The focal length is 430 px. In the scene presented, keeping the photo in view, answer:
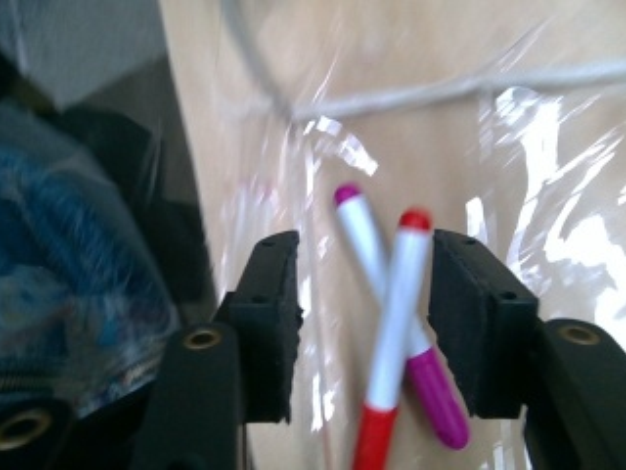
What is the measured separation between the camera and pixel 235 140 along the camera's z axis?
0.775 feet

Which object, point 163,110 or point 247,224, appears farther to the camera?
point 163,110

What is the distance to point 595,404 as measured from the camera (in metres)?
0.05

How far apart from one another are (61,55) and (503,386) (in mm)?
1173

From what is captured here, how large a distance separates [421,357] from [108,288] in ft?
0.65

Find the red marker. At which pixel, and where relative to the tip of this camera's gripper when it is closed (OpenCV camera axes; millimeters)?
(392, 331), offset (23, 38, 80)

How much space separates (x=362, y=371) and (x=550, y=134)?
6.06 inches

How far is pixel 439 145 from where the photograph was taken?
0.22 meters

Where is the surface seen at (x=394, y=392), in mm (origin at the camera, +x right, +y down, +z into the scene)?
(38, 72, 194)

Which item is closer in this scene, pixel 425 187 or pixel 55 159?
pixel 425 187

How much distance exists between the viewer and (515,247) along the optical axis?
209 mm

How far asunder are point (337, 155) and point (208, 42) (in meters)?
0.10

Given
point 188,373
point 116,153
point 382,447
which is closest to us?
point 188,373

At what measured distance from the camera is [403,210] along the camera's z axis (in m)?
0.22

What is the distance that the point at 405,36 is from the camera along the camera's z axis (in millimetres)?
229

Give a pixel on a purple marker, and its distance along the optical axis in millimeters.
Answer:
(376, 269), 205 millimeters

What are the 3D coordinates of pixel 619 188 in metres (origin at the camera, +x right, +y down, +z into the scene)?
(0.153, -0.023, 0.204)

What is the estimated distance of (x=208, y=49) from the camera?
0.801 ft

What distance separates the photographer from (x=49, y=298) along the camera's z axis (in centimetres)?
24.8
